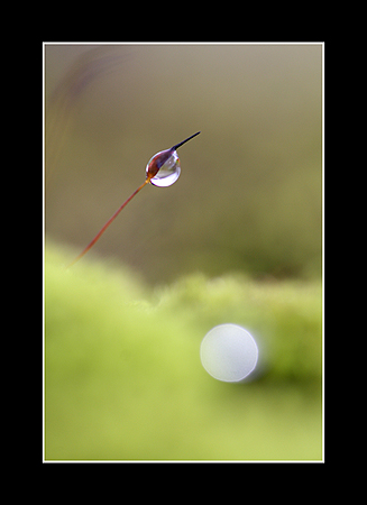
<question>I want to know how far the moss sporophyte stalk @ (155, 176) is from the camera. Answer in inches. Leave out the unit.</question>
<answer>0.9</answer>
